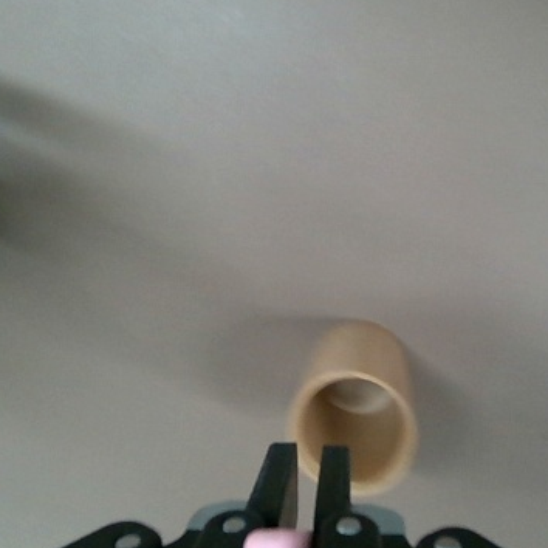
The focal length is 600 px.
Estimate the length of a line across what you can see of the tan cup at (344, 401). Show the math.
Real span ≈ 7.9 cm
Edge pixels: (302, 386), (417, 427)
Span in the image = sqrt((417 - 302)^2 + (427 - 386)^2) = 122 px
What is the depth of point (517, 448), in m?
0.505
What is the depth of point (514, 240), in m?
0.475
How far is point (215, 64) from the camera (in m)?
0.459
